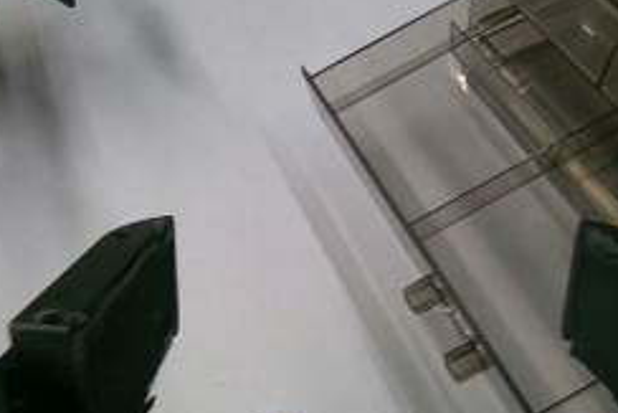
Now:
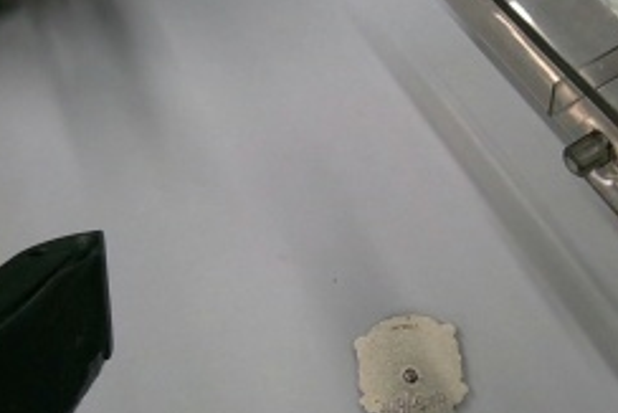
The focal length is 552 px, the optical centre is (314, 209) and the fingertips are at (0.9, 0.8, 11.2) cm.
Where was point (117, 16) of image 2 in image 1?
[52, 113]
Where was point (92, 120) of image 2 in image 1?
[18, 214]
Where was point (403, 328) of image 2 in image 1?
out of view
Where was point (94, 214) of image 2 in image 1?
[10, 302]
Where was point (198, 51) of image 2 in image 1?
[122, 153]
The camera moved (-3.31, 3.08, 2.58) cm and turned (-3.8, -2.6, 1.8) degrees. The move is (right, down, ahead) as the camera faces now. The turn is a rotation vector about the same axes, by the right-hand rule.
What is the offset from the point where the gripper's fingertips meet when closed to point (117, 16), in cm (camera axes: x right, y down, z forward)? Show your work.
In image 1: (52, 113)
Lens distortion: small
With the camera's turn undone = (52, 113) rotated by (3.8, 2.6, -1.8) degrees = (75, 85)
Disparity in y = 85 - 16 = 69 px
Pixels from centre = 85 - 209 = -124 px
Depth = (focal length * move down - pixels from centre * move ahead) / disparity = (552 * 3.08 - (-124) * 2.58) / 69 = (1700.16 - (-319.92)) / 69 = 2020.08 / 69 = 29.3 cm
Right of the camera = (x - centre x) * depth / focal length = (117 - 314) * 29.3 / 552 = -10.5 cm
Down from the camera = (y - centre y) * depth / focal length = (16 - 209) * 29.3 / 552 = -10.2 cm
Offset = (right, down, depth) - fingertips = (-10.5, -10.2, 29.3) - (0.9, 0.8, 11.2) = (-11.4, -11.0, 18.1) cm
Between the fingers? no
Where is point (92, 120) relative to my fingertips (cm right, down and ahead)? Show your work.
In image 1: (18, 214)
Lens distortion: small
With the camera's turn undone = (18, 214) rotated by (3.8, 2.6, -1.8) degrees = (49, 186)
Disparity in y = 186 - 120 = 66 px
Pixels from centre = 186 - 209 = -23 px
Depth = (focal length * move down - pixels from centre * move ahead) / disparity = (552 * 3.08 - (-23) * 2.58) / 66 = (1700.16 - (-59.34)) / 66 = 1759.5 / 66 = 26.7 cm
Right of the camera = (x - centre x) * depth / focal length = (92 - 314) * 26.7 / 552 = -10.7 cm
Down from the camera = (y - centre y) * depth / focal length = (120 - 209) * 26.7 / 552 = -4.3 cm
Offset = (right, down, depth) - fingertips = (-10.7, -4.3, 26.7) - (0.9, 0.8, 11.2) = (-11.6, -5.1, 15.5) cm
Between the fingers? no
